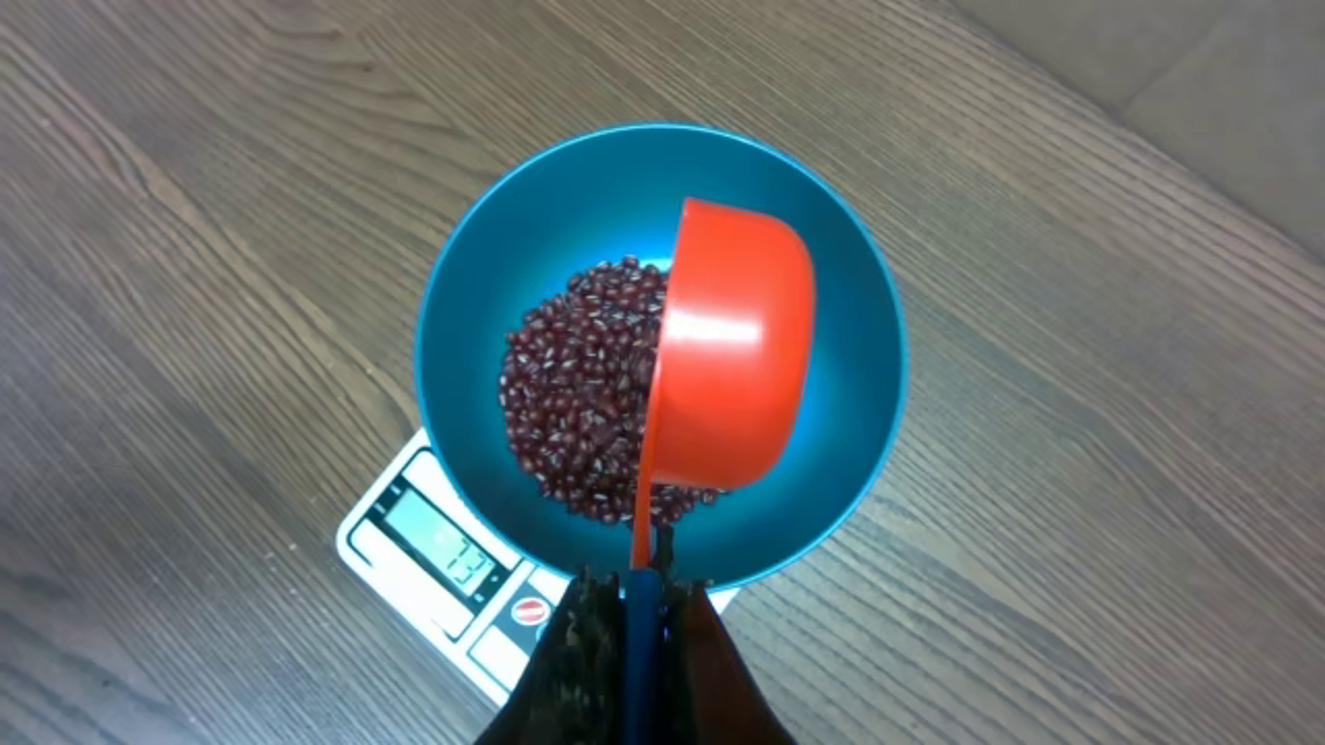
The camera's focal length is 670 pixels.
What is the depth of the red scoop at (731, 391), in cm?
13.4
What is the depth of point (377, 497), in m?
0.295
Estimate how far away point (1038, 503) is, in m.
0.318
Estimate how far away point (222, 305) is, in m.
0.336
